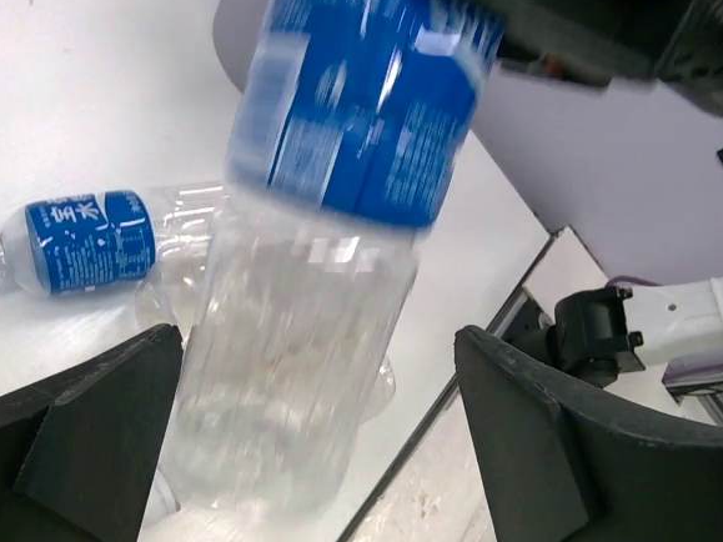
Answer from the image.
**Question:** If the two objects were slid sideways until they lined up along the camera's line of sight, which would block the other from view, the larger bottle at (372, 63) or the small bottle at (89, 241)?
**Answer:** the larger bottle

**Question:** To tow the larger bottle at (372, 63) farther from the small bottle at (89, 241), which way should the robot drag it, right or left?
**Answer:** right

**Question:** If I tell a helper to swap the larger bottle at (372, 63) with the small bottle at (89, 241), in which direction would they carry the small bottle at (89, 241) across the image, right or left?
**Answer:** right

